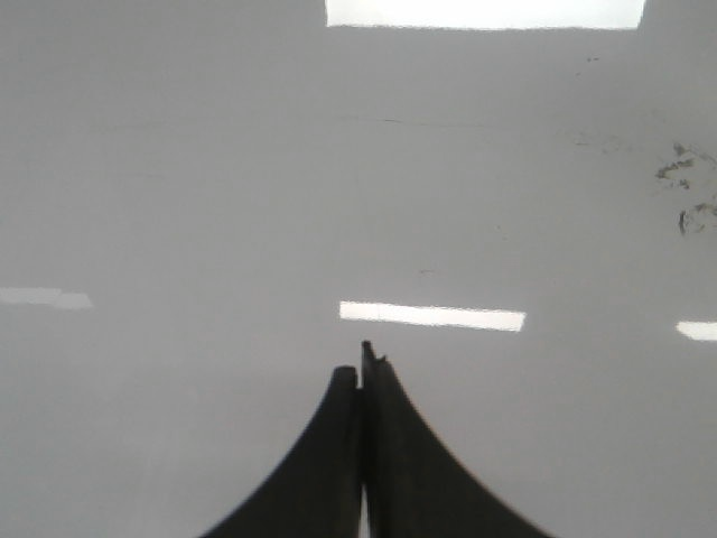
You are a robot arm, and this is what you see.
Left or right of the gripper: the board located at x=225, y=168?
I'm going with left.
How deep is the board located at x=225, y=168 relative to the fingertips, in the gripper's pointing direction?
The board located at x=225, y=168: 260 millimeters.
